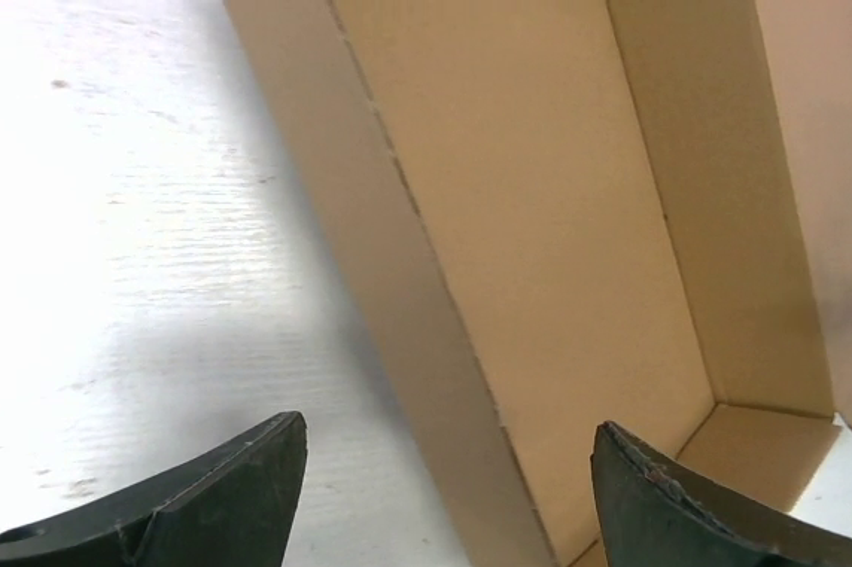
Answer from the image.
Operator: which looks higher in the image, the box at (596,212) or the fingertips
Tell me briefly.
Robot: The box at (596,212) is higher in the image.
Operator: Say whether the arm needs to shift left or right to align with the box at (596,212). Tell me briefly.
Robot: Measured against the claw, the box at (596,212) lies right.
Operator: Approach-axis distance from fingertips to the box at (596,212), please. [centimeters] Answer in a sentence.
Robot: Only counting the approach direction, the box at (596,212) is forward of the fingertip plane by 13.4 cm.
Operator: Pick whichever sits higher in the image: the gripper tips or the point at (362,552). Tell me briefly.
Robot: In the image, the gripper tips appear higher than the point at (362,552).
